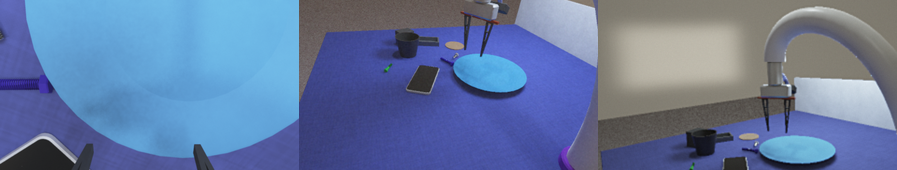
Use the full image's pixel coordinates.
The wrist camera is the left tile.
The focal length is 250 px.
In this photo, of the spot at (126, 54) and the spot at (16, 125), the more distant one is the spot at (16, 125).
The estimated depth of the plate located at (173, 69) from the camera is 21.7 centimeters.
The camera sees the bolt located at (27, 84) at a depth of 21.1 centimeters.
